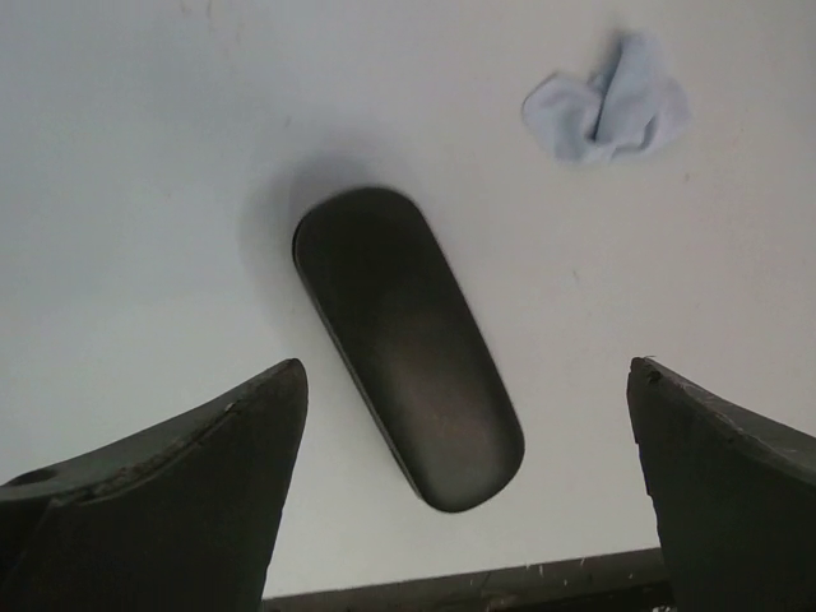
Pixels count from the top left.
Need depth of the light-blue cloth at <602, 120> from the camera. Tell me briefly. Looks like 0.316 meters.
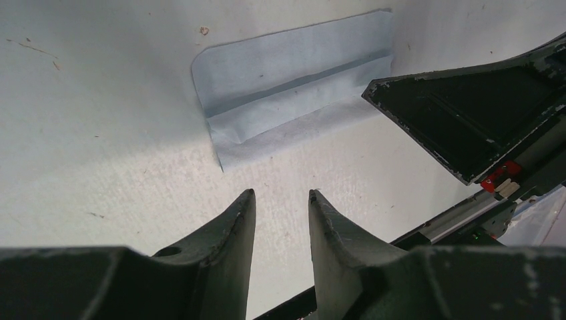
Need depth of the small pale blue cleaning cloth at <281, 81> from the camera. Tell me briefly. Looks like 0.173 meters.
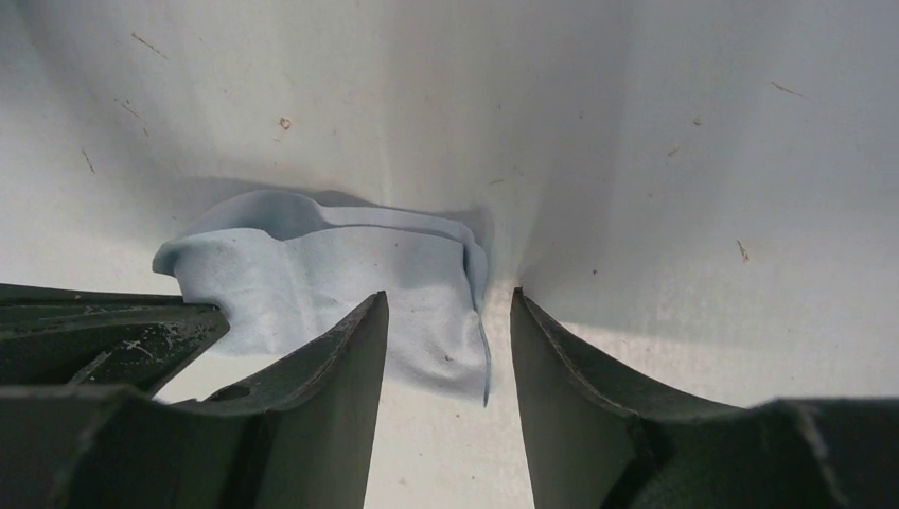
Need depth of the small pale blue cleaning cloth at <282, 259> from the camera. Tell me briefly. Looks like 0.165 meters.
